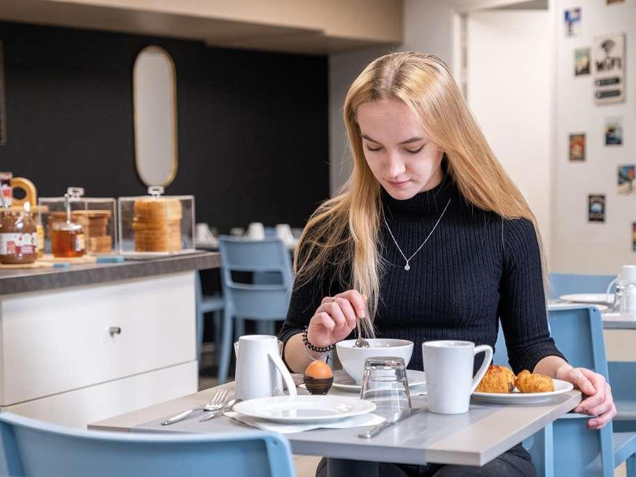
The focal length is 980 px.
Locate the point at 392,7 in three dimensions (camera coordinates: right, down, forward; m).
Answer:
(0.54, -1.66, 7.04)

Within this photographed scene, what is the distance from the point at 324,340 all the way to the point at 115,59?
16.3 ft

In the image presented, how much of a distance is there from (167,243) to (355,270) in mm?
1522

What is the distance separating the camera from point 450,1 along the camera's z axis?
6671mm

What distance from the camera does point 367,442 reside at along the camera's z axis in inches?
48.0

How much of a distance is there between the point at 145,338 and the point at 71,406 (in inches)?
14.9

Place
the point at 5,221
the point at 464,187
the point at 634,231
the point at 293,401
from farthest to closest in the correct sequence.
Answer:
the point at 634,231, the point at 5,221, the point at 464,187, the point at 293,401

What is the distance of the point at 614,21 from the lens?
17.5 feet

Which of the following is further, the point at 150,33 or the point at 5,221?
the point at 150,33

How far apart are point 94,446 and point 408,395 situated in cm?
52

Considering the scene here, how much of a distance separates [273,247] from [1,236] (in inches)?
96.0

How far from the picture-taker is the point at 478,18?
21.8 feet

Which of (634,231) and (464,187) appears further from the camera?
(634,231)

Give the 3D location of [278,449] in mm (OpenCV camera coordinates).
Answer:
(-40, 214, 994)

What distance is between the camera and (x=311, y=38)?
6683mm

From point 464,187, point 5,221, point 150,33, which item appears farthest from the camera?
point 150,33

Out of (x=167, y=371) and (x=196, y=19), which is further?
(x=196, y=19)

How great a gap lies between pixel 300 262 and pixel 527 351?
49cm

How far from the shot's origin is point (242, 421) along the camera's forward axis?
53.8 inches

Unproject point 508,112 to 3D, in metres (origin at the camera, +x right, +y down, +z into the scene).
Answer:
(1.28, -0.85, 6.59)

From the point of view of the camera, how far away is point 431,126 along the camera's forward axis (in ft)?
5.76

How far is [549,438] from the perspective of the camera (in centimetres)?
197

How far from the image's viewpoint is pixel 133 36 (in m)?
6.35
